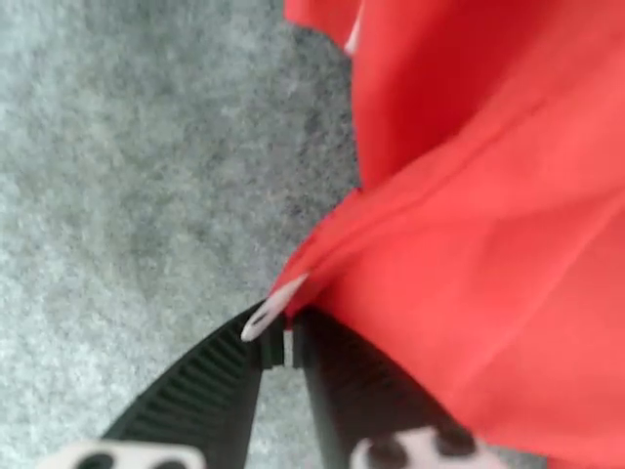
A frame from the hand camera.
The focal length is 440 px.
What depth does the camera see the spot at pixel 236,383 at?
9.6 centimeters
What depth does the camera see the spot at pixel 110,383 at?
17.2 centimeters
Looking at this photo, is the spot at pixel 442,419 farther from the camera than the spot at pixel 406,142? True or false?
False
